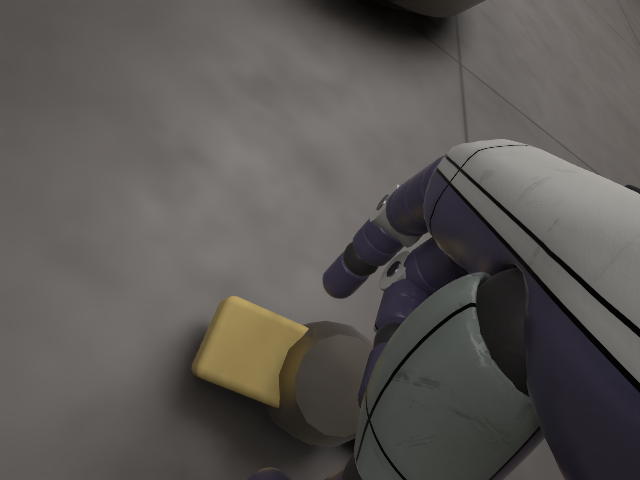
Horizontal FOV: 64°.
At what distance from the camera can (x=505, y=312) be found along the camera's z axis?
0.078 metres

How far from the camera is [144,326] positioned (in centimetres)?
21.2

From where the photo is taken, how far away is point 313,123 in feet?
1.133

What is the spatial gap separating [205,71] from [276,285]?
0.141m

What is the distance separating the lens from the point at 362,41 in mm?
442

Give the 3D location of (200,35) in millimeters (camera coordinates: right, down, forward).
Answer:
(-75, -128, 320)

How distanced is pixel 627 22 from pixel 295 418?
1.577m

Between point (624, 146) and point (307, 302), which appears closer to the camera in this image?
point (307, 302)

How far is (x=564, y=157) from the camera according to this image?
0.596m

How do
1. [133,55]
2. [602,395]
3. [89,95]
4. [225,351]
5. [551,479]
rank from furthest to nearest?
[551,479] → [133,55] → [89,95] → [225,351] → [602,395]

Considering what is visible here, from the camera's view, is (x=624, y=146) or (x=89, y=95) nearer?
(x=89, y=95)

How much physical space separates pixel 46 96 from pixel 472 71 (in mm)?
450

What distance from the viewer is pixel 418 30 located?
52.4 centimetres

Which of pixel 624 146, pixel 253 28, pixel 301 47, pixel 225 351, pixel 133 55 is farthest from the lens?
pixel 624 146

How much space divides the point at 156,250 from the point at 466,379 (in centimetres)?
18.1

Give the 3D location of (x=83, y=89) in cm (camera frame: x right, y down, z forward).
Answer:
(-11.6, -7.4, 25.0)

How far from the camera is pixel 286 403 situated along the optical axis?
202 mm

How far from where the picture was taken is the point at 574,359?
0.062 m

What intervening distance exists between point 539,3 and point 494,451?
987 millimetres

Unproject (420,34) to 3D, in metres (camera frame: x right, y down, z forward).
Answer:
(0.103, -0.210, 0.522)

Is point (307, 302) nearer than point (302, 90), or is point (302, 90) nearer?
point (307, 302)

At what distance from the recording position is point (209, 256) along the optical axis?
246 millimetres

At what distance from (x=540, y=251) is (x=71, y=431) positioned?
17.0 centimetres
